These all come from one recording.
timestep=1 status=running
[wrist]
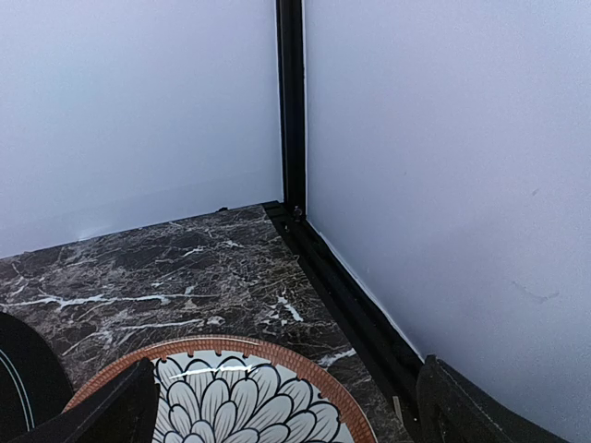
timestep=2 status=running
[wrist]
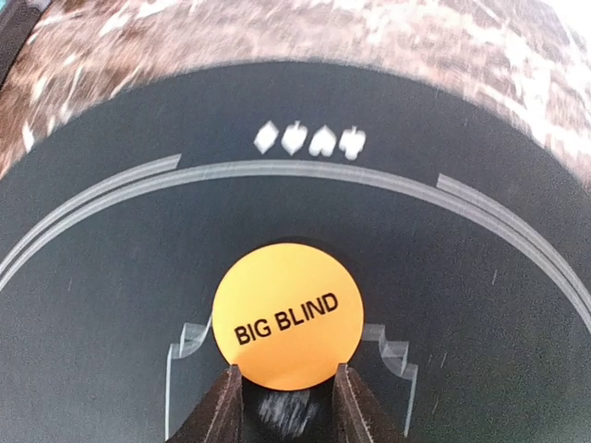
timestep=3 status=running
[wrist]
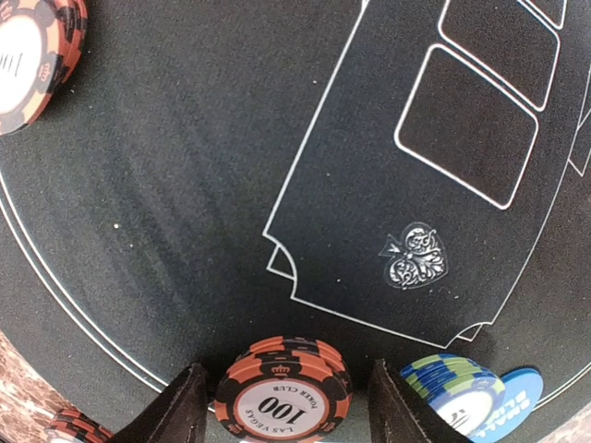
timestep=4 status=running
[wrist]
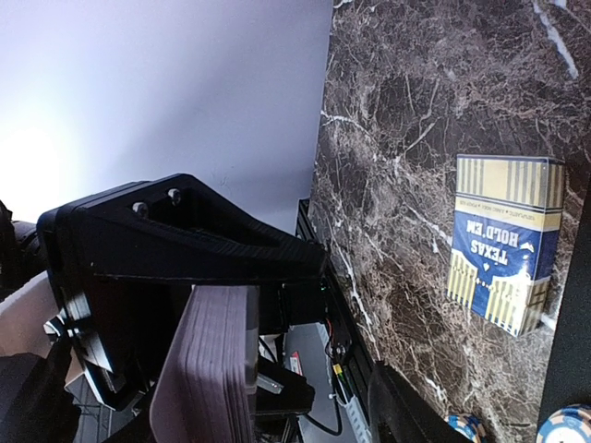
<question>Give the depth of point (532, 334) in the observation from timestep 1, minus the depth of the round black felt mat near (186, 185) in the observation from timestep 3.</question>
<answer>7.7 centimeters.</answer>
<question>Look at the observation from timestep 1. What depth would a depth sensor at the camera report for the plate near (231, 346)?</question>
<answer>Around 21.8 centimeters.</answer>
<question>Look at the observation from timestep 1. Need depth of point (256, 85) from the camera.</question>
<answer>Around 43.8 centimeters.</answer>
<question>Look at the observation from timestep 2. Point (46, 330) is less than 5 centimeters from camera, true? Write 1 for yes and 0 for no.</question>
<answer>0</answer>
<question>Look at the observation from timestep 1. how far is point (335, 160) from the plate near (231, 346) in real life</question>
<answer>Around 26.5 centimeters.</answer>
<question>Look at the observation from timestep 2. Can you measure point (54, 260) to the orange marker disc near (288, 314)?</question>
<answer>Around 10.0 centimeters.</answer>
